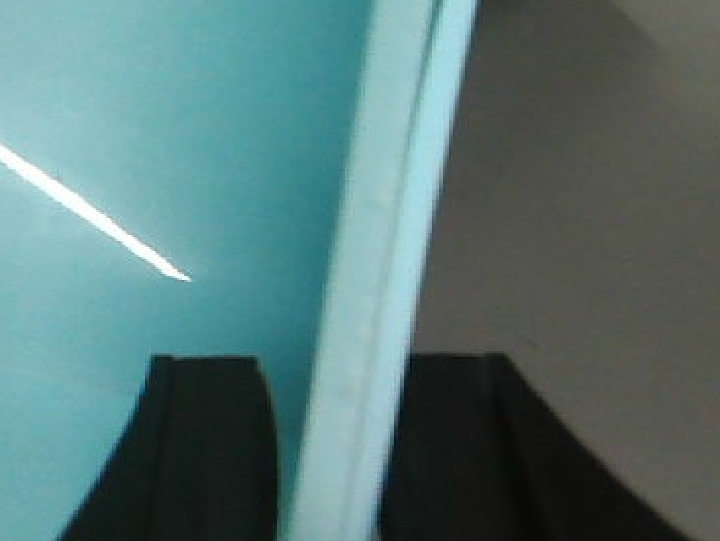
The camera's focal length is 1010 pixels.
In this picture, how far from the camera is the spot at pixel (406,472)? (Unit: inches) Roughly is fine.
around 4 in
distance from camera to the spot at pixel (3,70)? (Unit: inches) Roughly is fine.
around 8 in
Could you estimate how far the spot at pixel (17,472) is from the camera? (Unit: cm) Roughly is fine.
around 21 cm
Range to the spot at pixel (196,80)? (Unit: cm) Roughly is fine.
around 20 cm
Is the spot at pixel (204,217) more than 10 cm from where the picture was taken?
yes
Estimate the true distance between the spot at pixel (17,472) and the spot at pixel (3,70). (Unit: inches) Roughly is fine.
around 3 in
